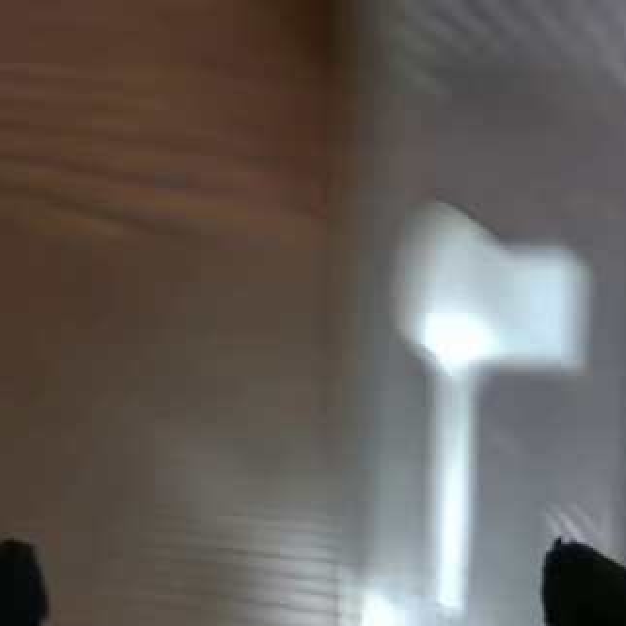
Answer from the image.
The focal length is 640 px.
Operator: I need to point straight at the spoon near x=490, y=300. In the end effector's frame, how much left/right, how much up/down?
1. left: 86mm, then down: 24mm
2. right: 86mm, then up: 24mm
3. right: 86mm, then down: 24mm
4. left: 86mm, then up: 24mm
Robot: 3.
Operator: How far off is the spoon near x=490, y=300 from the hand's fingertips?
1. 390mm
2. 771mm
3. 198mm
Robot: 3.
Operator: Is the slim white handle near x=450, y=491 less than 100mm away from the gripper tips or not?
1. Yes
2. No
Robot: 2.
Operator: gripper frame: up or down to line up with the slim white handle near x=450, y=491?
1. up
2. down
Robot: 2.
